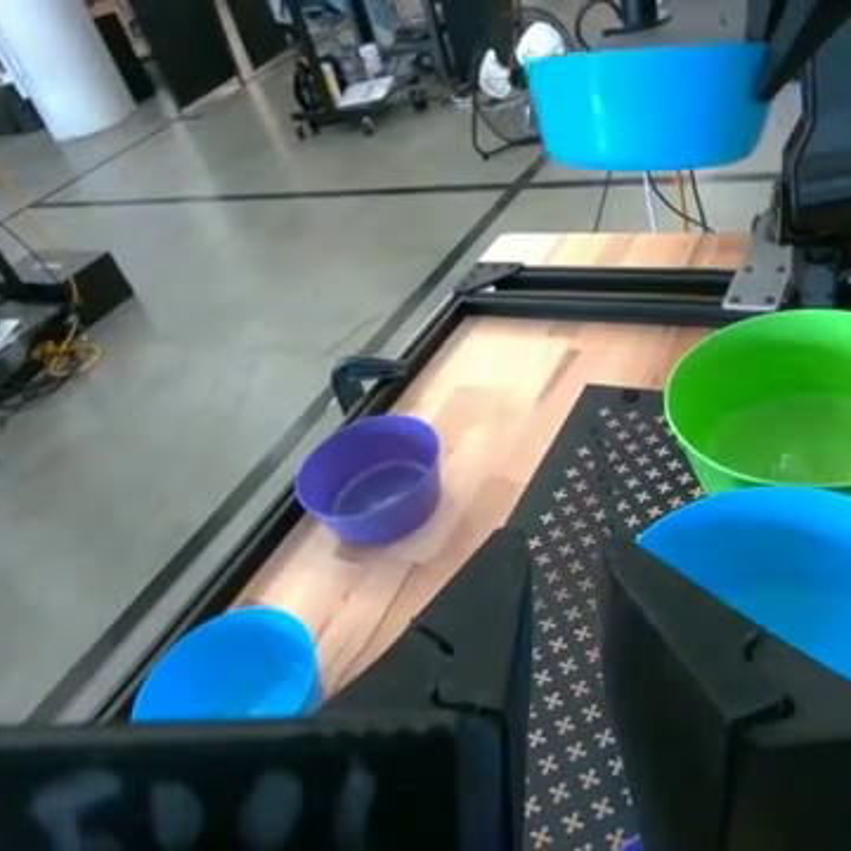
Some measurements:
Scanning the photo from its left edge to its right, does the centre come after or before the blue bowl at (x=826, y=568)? Before
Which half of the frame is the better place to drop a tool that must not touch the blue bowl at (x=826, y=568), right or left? Left
